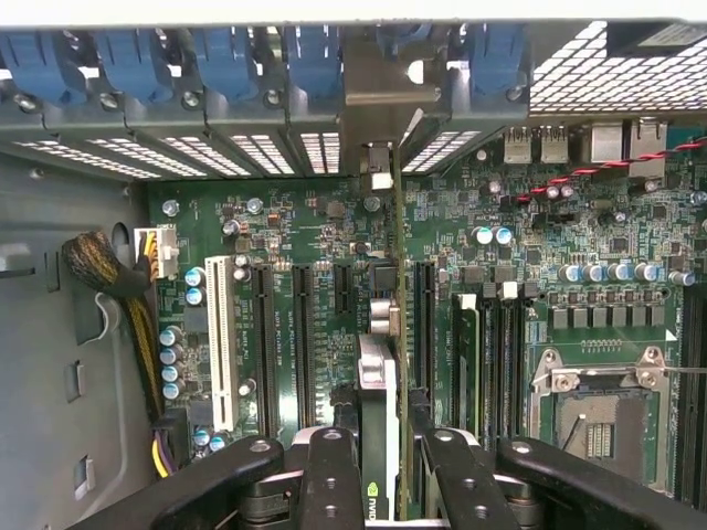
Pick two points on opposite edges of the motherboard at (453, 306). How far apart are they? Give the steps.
Real span ~ 27.5 cm
Endpoints: (159, 284), (682, 324)
Span in pixels = sqrt((682 - 159)**2 + (324 - 284)**2) = 525 px
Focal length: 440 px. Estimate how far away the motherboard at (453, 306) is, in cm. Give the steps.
Distance from the camera = focal length * real span / span in pixels = 440 * 27.5 / 525 = 23.0 cm
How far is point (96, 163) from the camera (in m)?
0.158
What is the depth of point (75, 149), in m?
0.132
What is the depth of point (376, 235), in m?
0.221
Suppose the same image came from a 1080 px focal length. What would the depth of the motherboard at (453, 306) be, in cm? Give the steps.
Distance from the camera = focal length * real span / span in pixels = 1080 * 27.5 / 525 = 56.6 cm
